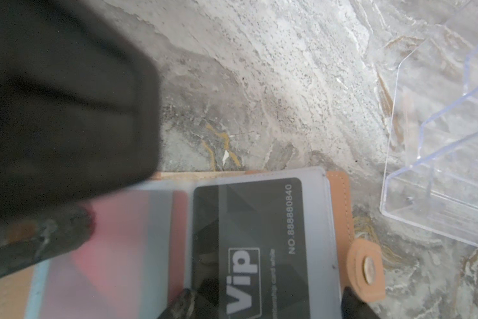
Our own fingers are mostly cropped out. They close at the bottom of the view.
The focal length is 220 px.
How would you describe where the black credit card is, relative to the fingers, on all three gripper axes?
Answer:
11 millimetres left, 10 millimetres up, 15 millimetres forward
